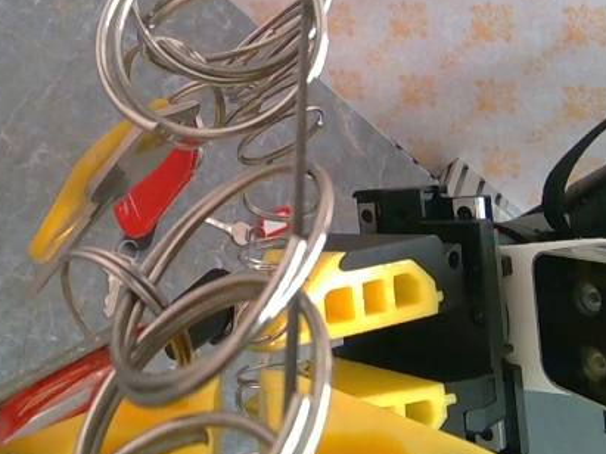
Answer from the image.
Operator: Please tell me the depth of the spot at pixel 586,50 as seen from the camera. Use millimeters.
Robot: About 661 millimeters from the camera.
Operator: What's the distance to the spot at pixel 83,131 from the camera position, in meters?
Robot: 0.484 meters from the camera.
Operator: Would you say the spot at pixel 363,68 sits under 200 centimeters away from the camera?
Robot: yep
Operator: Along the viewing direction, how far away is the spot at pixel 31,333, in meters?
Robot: Close to 0.386 meters.
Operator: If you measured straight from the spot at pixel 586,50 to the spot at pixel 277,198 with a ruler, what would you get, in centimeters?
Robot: 38.2 centimeters
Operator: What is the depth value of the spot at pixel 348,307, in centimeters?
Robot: 18.2 centimeters.
